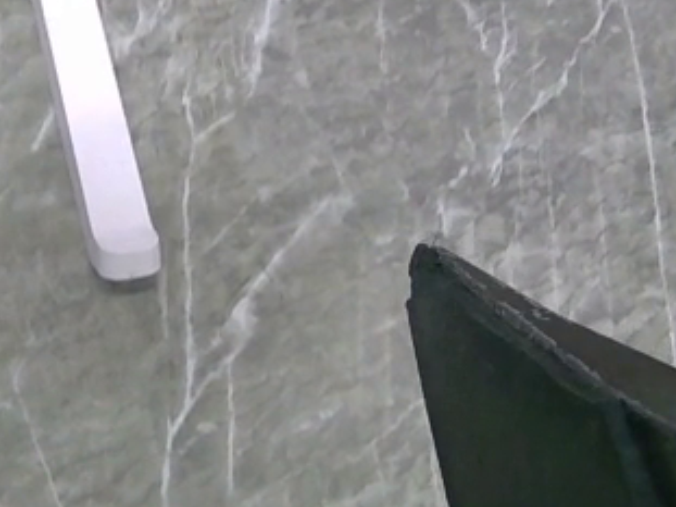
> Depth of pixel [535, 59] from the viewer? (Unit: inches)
Approximately 21.6in
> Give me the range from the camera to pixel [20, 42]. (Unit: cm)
Approximately 41.0cm
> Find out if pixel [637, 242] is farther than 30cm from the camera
Yes
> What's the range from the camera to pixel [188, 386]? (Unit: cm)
Approximately 39.9cm
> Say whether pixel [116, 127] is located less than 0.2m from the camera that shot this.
No
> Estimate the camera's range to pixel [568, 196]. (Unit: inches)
Approximately 20.7in
